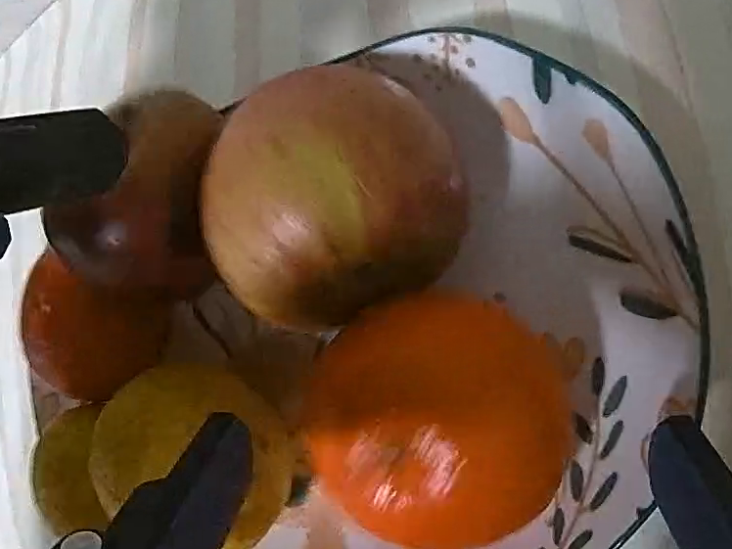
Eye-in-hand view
Width of the orange @ (433, 415) greater than 40 millimetres?
[A] Yes
[B] No
A
Which has the larger distance to the camera, the orange @ (433, 415) or the plate @ (579, 238)?
[A] the orange
[B] the plate
B
